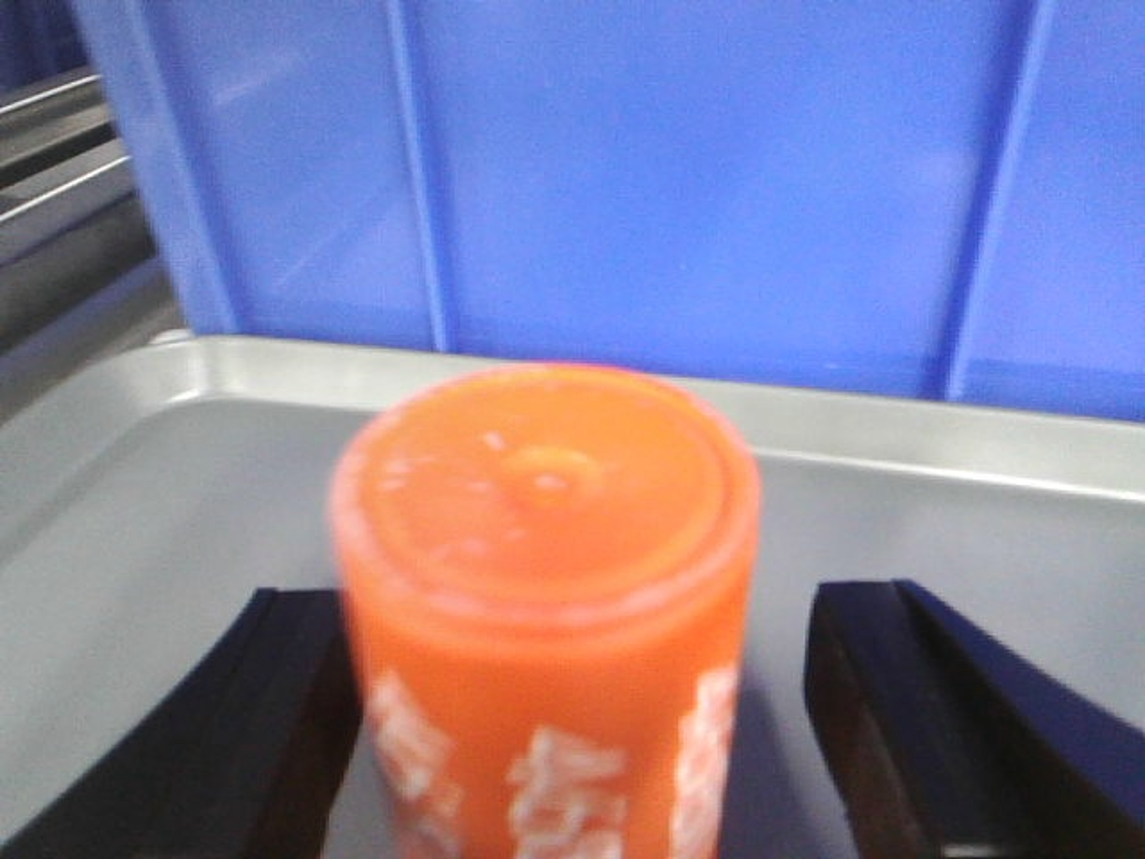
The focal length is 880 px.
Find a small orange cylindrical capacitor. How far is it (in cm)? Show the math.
Position in the image: (544, 593)
Edge pixels: (346, 611), (745, 611)
Size in the image = 745 − 346 = 399 px
Actual size ≈ 4.0 cm
Depth = focal length × actual size ÷ size in the image = 880 × 4.0 ÷ 399 = 8.8 cm
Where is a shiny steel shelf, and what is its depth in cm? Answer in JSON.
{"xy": [949, 519], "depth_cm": 21.3}
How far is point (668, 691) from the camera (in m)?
0.09
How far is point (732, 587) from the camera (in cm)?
8.7
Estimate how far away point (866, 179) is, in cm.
21.3
